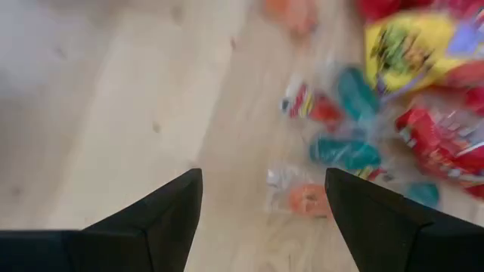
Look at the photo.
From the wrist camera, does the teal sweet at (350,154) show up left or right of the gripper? right
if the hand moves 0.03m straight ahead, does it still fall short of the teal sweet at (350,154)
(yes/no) yes
